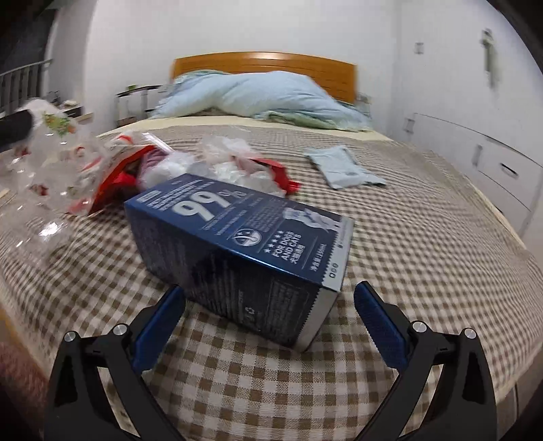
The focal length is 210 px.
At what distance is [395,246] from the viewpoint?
0.189 m

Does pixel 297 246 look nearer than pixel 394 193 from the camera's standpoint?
Yes

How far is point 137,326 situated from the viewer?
66mm

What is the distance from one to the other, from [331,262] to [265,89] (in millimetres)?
1146

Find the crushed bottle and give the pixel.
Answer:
(44, 170)

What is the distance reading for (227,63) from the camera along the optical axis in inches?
57.54

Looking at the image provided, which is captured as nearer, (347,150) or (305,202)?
(305,202)

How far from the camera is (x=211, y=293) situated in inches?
4.13

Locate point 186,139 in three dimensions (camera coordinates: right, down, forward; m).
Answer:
(-0.235, -0.238, 0.517)

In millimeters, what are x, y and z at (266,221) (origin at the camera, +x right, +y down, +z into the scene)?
(-2, -2, 104)

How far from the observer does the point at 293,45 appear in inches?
54.39

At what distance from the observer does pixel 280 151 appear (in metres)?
0.429

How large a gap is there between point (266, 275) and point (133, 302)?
99 mm

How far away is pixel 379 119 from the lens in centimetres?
167.1

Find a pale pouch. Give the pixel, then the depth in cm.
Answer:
(343,166), 34.6 cm

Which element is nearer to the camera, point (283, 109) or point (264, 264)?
point (264, 264)

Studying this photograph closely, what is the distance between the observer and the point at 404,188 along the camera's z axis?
335 mm

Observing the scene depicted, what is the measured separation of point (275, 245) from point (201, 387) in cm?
8.2

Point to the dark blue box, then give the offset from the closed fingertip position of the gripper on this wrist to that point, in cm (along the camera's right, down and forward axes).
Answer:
(238, 244), offset (-1.4, -2.8, -4.3)

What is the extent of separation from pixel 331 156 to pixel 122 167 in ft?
1.201
